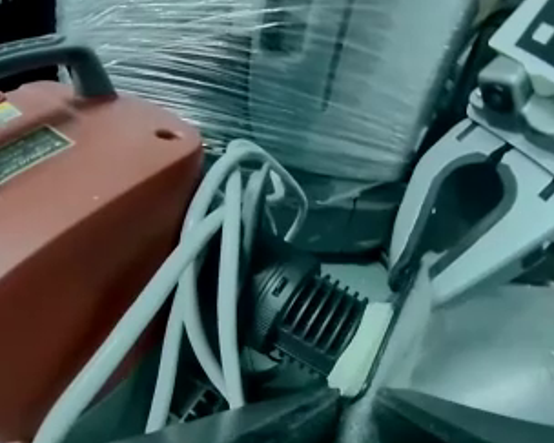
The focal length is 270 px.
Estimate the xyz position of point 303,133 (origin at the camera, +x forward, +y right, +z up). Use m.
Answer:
(0.435, 0.039, 0.140)

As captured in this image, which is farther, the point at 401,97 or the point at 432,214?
the point at 401,97

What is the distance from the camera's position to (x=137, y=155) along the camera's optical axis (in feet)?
0.34

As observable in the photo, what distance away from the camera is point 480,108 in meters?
0.12

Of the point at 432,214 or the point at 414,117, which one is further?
the point at 414,117

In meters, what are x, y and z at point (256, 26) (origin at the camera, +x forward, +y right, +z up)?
(0.331, -0.037, 0.250)

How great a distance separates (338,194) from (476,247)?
419mm

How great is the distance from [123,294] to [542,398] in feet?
3.00

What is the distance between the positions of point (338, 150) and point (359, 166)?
5.7 cm

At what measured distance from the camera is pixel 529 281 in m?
0.75

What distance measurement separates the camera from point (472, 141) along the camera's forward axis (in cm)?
13.1

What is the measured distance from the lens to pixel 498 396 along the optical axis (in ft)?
1.45

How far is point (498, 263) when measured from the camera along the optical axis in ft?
0.31

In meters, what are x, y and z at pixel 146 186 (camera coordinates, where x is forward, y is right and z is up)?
(0.093, -0.044, 0.012)

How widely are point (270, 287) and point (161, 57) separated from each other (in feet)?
1.25

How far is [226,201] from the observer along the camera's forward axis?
122 mm

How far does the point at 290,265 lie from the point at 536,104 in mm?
142

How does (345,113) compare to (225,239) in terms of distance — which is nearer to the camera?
(225,239)

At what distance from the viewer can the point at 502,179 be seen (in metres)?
0.11

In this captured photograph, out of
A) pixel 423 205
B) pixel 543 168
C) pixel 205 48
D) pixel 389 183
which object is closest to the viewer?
pixel 543 168

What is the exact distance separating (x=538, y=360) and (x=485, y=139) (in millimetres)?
858

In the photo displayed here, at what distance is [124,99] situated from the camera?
0.15 m

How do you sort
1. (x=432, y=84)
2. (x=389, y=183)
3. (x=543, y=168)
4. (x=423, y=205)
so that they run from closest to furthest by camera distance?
(x=543, y=168) < (x=423, y=205) < (x=432, y=84) < (x=389, y=183)
